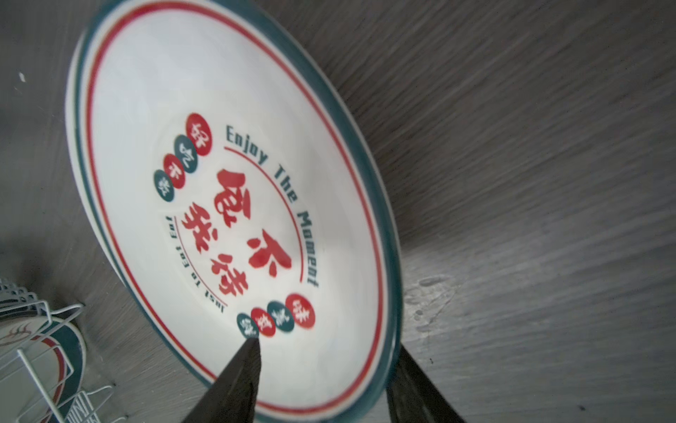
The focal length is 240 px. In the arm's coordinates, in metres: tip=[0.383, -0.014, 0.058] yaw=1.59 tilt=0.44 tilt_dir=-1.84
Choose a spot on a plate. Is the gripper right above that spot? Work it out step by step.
Plate: pixel (233, 194)
Where the gripper would land: (339, 327)
Offset right in the picture ≈ -0.064 m
Offset up in the picture ≈ 0.046 m
Picture right, in the arm's axes = (cos(yaw), sin(yaw)) = (cos(1.59), sin(1.59)) = (-0.019, 1.000)
Picture up, in the arm's axes = (-sin(yaw), cos(yaw)) = (-1.000, -0.019)
Move = offset right * picture right + offset up * picture up = -0.064 * (-0.019, 1.000) + 0.046 * (-1.000, -0.019) = (-0.045, -0.065) m
Goal = tip + move = (0.383, -0.014) + (-0.045, -0.065) = (0.338, -0.079) m
Distance to move = sqrt((-0.045)^2 + (-0.065)^2) = 0.079 m
Lined up (within 0.02 m)? 0.079 >= 0.02, so no
